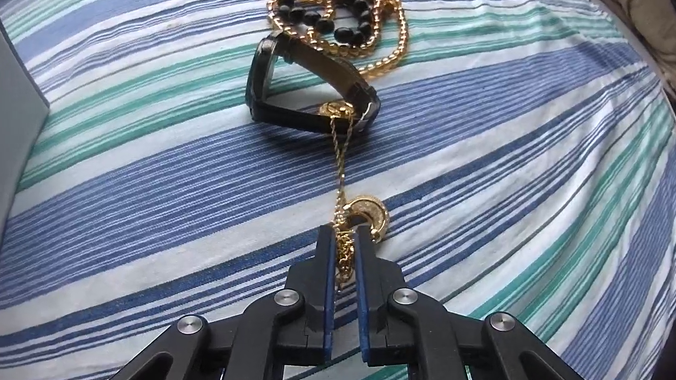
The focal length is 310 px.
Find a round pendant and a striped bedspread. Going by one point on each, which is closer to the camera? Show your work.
Round pendant: pixel (368, 207), depth: about 14.7 cm
Striped bedspread: pixel (529, 165), depth: about 18.4 cm
Depths: 14.7 < 18.4
Closer to the camera: round pendant
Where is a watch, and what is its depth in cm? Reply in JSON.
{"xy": [340, 74], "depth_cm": 17.0}
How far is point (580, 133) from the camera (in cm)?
21.5
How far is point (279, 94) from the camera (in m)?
0.177
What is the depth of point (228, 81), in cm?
17.6
